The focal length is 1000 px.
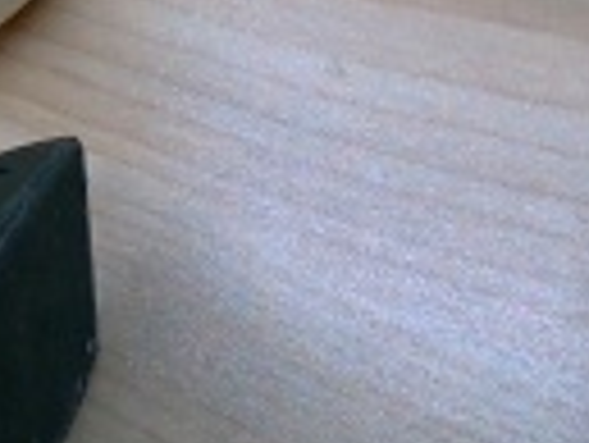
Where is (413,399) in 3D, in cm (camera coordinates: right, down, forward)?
(1.2, 1.8, 10.3)

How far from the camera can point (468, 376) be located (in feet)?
0.342

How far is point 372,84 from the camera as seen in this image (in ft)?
0.395

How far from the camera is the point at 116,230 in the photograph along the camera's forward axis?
11.3 cm

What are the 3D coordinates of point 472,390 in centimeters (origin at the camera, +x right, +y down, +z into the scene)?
(1.9, 1.8, 10.4)

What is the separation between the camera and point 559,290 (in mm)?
108

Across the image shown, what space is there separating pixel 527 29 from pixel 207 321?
2.14 inches

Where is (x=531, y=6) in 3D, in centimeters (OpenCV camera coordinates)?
(3.0, -2.7, 12.5)

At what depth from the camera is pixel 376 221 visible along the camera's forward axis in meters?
0.112

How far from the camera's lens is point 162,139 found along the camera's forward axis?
11.8 cm

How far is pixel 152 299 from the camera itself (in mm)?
109

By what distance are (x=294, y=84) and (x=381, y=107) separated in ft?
0.036

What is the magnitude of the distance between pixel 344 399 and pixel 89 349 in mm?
27

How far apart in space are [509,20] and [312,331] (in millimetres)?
48

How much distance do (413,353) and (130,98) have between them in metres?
0.046

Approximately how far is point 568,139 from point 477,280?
0.022m

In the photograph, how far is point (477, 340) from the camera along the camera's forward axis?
0.106 meters

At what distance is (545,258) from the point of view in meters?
0.110
